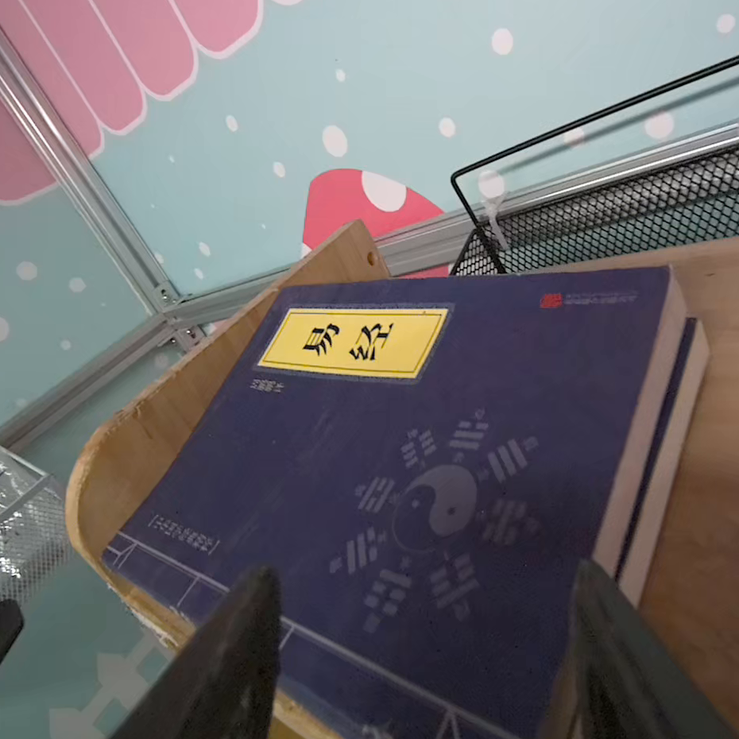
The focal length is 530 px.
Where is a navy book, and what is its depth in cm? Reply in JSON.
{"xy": [434, 435], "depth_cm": 15.9}
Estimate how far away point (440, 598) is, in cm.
12.2
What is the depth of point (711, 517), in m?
0.124
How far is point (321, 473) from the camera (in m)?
0.172
